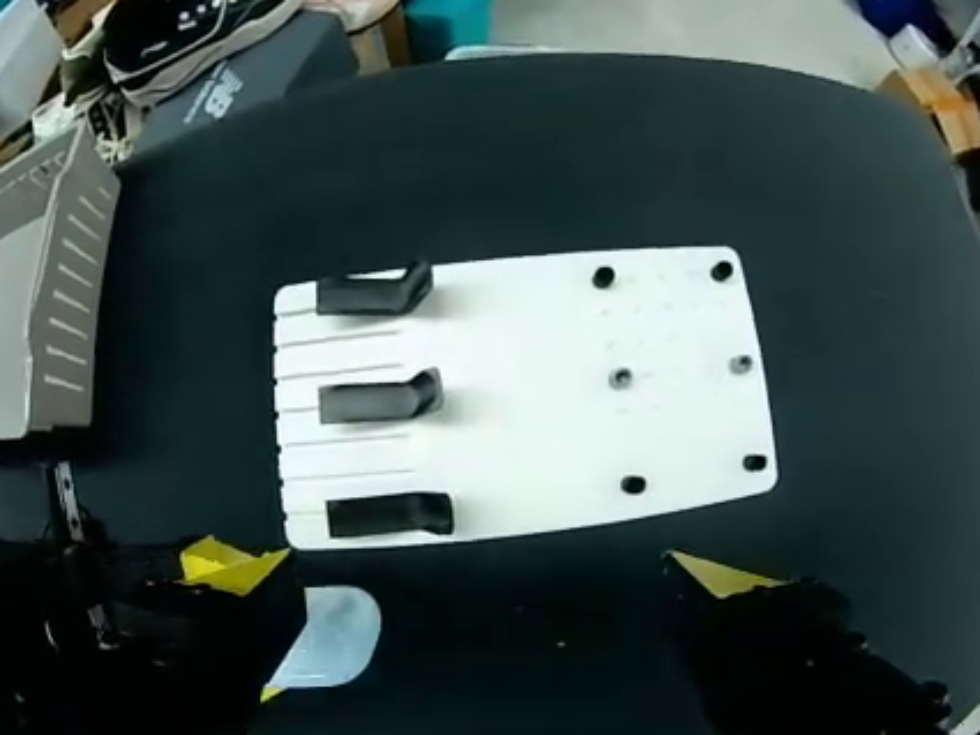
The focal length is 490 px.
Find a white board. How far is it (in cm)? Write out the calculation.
Location: (531, 445)
Opposite edges: (505, 261), (535, 533)
Apparent size = √((535 − 505)² + (533 − 261)²) = 274 px
True size ≈ 15.8 cm
Distance from the camera = focal length × true size ÷ apparent size = 490 × 15.8 ÷ 274 = 28.3 cm
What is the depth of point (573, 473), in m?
0.26
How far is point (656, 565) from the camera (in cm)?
26.0
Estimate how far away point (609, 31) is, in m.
1.22
